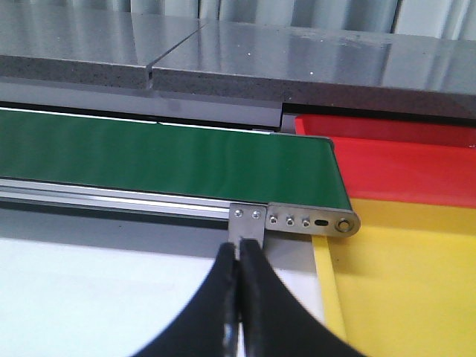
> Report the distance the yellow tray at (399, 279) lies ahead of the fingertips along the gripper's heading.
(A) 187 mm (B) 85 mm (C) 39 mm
(A)
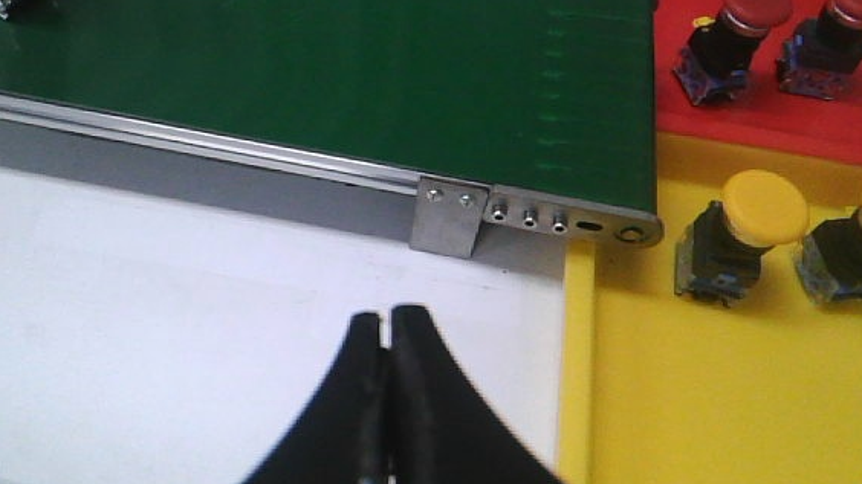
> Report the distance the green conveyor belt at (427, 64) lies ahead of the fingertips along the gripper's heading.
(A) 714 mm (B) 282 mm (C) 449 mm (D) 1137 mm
(B)
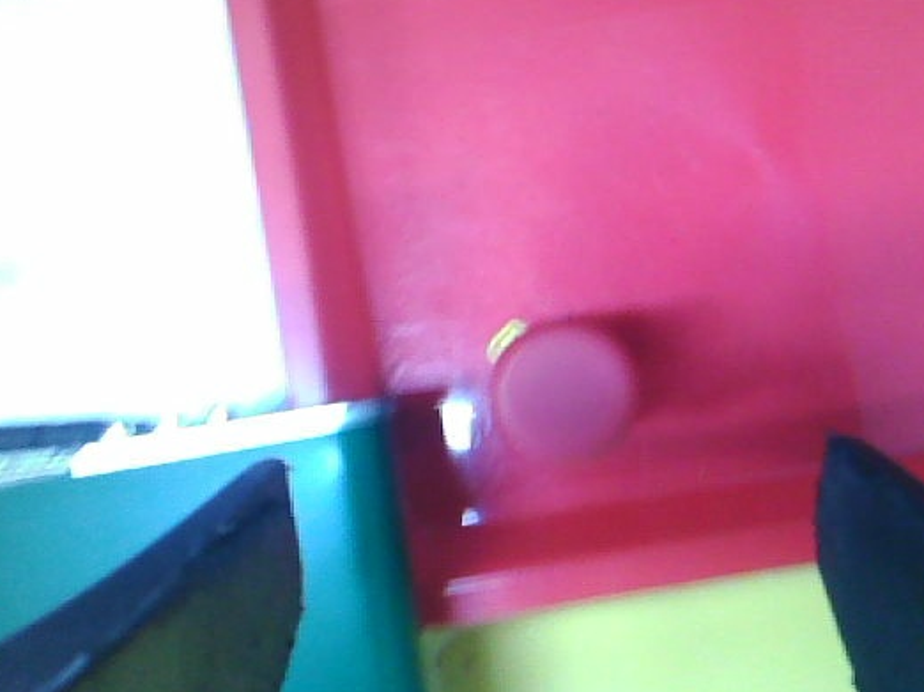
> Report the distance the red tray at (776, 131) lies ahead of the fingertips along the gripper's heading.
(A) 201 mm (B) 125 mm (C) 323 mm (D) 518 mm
(A)
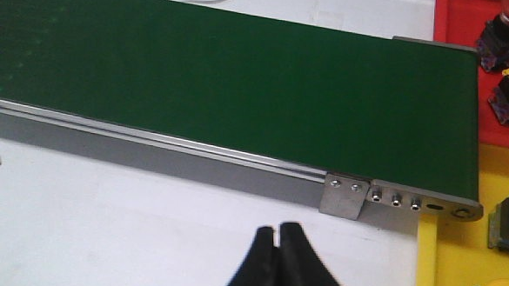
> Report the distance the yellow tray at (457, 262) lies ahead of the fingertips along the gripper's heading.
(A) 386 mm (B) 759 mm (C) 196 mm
(C)
